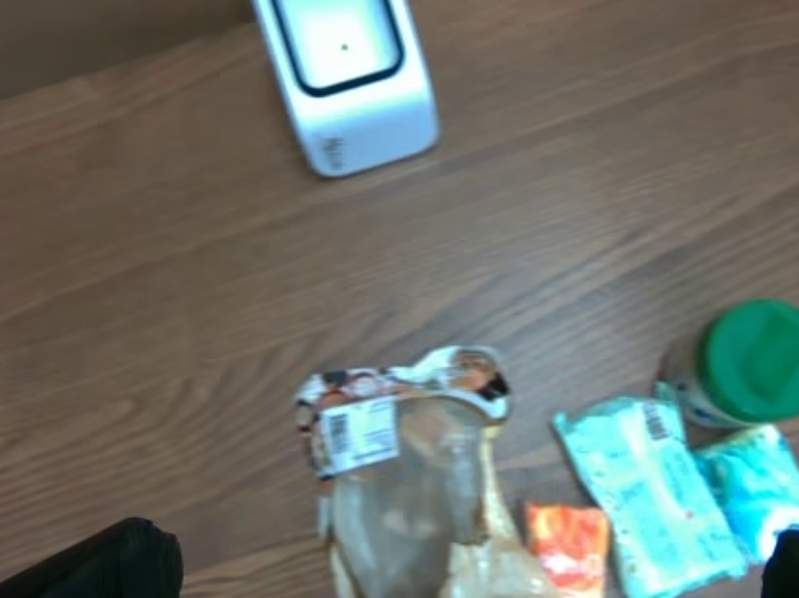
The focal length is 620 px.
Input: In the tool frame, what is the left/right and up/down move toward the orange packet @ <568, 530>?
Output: Shift 6.1 centimetres right and 19.2 centimetres down.
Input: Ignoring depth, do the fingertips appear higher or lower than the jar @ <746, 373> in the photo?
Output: The fingertips are lower in the photo.
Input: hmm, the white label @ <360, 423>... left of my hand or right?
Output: The white label @ <360, 423>? left.
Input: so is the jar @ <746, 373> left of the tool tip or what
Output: No.
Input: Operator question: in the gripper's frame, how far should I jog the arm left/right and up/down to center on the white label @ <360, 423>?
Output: Move 6.4 centimetres left and 14.0 centimetres down.
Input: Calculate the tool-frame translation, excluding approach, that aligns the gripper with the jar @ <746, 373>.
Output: You'd move 14.8 centimetres right and 8.9 centimetres down.
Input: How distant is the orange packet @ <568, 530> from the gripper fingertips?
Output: That's about 29.1 centimetres.
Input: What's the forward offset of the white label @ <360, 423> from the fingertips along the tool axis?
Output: 24.5 centimetres in the pointing direction.
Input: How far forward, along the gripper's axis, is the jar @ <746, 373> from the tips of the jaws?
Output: Around 21.6 centimetres forward.
